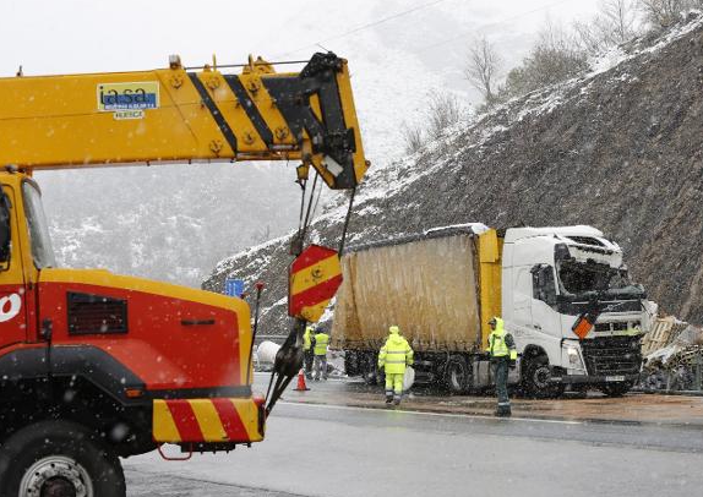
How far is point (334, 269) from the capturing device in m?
9.67

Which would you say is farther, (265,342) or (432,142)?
(432,142)

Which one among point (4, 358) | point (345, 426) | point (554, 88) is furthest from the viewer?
point (554, 88)

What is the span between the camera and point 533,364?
24.6 metres

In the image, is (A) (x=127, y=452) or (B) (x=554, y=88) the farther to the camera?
(B) (x=554, y=88)

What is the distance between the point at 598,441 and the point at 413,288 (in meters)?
13.9

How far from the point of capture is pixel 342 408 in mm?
23363

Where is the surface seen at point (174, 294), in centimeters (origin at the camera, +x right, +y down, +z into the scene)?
(-133, 35, 892)

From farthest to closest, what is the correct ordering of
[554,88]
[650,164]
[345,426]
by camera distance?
1. [554,88]
2. [650,164]
3. [345,426]

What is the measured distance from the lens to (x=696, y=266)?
33.9 meters

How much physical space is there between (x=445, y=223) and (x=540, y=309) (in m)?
24.4

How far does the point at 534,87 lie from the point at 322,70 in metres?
53.0

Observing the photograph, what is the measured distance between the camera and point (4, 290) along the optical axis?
8609 mm

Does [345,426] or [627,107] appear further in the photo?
[627,107]

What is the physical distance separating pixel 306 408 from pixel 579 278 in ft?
20.2

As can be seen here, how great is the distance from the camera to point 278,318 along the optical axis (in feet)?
170

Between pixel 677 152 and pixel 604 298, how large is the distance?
55.3 ft

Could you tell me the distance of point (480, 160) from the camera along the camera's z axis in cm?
5061

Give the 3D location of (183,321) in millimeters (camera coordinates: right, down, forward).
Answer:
(-1265, 547, 8893)

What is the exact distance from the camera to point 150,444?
367 inches

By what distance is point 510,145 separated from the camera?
4950 cm

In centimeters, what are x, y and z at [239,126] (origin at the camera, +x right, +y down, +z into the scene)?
(-91, -99, 961)

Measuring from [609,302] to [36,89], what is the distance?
1637 centimetres
